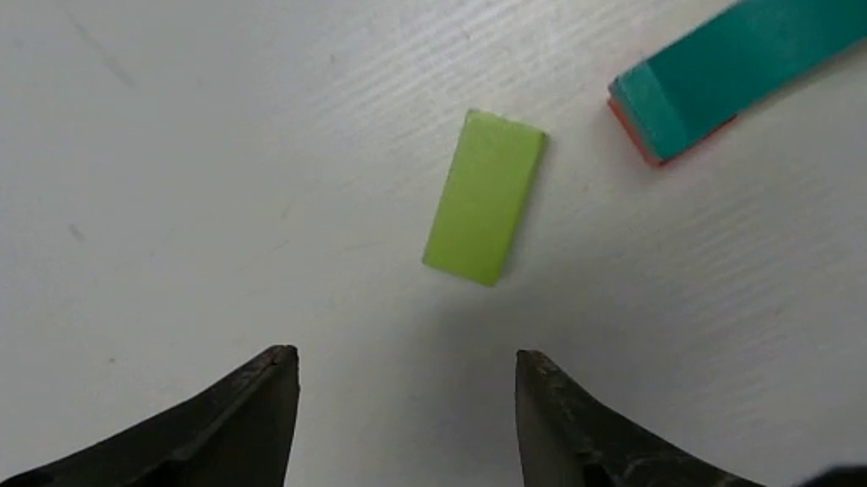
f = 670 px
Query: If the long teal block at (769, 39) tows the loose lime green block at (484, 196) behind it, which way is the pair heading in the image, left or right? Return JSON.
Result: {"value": "right"}
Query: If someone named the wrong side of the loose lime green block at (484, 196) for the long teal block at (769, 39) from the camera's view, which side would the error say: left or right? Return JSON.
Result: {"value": "left"}
